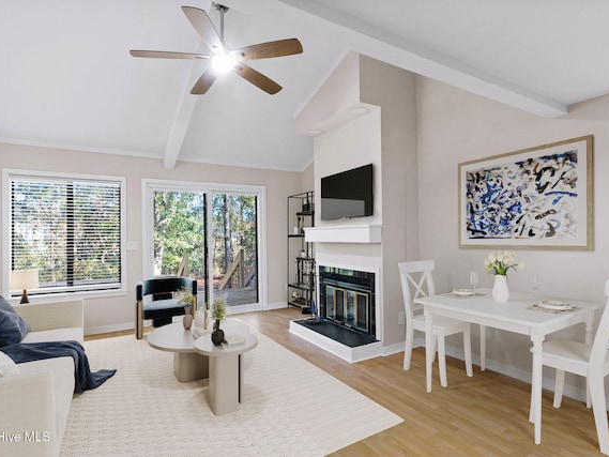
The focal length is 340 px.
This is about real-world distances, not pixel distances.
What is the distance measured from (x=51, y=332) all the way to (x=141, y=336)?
1.26 meters

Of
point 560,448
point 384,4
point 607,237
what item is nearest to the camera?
point 384,4

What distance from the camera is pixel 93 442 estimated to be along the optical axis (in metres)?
2.10

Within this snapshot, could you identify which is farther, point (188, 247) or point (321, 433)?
point (188, 247)

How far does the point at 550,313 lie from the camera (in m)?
2.28

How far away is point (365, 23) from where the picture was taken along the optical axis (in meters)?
1.68

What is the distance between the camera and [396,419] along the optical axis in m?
2.39

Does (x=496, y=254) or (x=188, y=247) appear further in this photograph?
(x=188, y=247)

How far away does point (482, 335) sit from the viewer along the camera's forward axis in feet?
10.6

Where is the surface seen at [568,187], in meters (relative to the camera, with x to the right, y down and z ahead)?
(2.05, -0.32, 2.73)

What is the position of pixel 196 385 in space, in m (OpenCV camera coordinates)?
(-0.92, 1.34, 2.90)

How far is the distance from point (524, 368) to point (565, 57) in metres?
2.45

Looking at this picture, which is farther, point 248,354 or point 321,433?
point 248,354

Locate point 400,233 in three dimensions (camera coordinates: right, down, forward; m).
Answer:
(1.06, 0.06, 3.83)

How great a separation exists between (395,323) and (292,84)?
118 inches

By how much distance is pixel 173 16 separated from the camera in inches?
114

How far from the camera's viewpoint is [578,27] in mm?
1747

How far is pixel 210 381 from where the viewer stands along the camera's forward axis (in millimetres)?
2480

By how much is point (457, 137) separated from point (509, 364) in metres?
2.21

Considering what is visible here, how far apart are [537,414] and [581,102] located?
225cm

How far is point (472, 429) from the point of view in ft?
7.44

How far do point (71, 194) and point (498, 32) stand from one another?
4788 mm

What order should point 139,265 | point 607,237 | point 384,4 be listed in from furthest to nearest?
point 139,265, point 607,237, point 384,4
